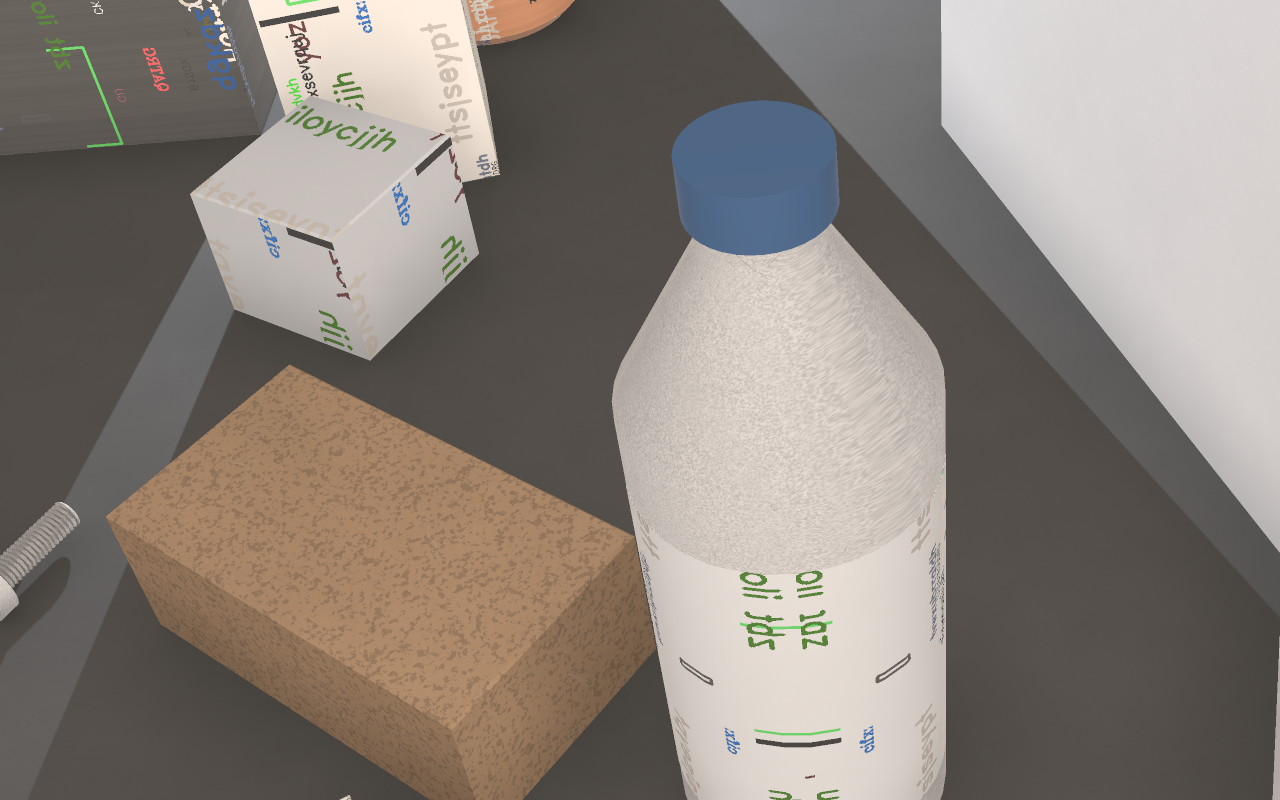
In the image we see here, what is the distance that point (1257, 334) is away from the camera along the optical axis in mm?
448

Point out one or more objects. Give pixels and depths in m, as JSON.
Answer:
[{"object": "box", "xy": [391, 588], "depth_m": 0.438}, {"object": "bolt", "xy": [32, 551], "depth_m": 0.518}]

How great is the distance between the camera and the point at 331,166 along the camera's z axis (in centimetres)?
57.4

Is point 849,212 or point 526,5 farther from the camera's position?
point 526,5

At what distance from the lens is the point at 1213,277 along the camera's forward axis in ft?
1.519

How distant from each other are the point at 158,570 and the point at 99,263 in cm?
20.9

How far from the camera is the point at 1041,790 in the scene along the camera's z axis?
42.7cm

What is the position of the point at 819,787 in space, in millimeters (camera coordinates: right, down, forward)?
(41, 89, 388)

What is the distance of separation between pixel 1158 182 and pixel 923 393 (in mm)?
182

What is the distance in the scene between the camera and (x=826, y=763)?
0.382 m

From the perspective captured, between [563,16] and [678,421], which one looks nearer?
[678,421]

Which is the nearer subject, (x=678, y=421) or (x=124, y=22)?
(x=678, y=421)

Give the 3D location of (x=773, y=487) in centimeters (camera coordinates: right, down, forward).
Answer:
(2.5, 1.7, 32.2)

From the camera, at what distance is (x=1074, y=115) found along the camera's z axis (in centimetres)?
52.0

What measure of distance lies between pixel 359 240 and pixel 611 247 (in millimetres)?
98

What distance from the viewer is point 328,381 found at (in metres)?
0.575

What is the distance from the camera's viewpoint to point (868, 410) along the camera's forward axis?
1.057 feet

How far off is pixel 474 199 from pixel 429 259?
2.28 inches
